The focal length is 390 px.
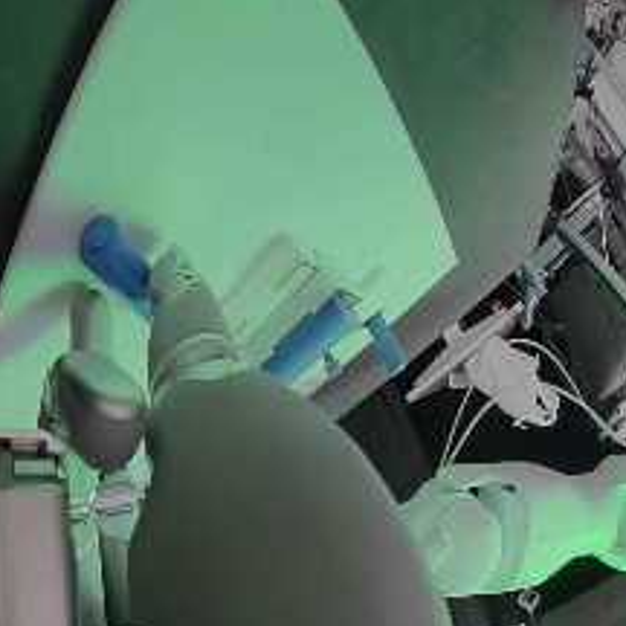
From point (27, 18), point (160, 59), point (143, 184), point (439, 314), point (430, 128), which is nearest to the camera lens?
point (27, 18)

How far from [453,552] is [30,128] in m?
0.412

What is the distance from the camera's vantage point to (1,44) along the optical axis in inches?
2.31

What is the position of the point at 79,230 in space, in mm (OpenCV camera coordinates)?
(-67, -22, 102)

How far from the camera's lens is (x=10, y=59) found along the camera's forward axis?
0.203ft

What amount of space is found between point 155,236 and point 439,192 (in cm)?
19.5

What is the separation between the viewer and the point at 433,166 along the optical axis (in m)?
0.228

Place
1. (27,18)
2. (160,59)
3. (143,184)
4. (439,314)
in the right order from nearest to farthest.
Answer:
1. (27,18)
2. (160,59)
3. (143,184)
4. (439,314)

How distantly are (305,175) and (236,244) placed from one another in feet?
0.119

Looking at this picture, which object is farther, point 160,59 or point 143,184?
point 143,184

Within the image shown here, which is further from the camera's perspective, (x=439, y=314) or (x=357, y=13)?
(x=439, y=314)

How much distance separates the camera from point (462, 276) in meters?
0.495

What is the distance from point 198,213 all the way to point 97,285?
41 millimetres

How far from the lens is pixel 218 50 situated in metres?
0.096

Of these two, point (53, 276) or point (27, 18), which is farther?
point (53, 276)

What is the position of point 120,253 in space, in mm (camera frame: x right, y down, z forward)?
(-56, -16, 106)

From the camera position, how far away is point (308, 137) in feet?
0.472

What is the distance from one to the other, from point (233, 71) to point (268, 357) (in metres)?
0.144

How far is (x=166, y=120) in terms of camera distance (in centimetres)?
9.9

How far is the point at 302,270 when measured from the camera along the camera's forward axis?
7.21 inches

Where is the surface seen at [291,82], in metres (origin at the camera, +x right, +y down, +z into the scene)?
(-0.003, -0.058, 0.120)

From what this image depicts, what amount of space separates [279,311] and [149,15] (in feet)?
0.447

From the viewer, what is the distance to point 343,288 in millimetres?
210
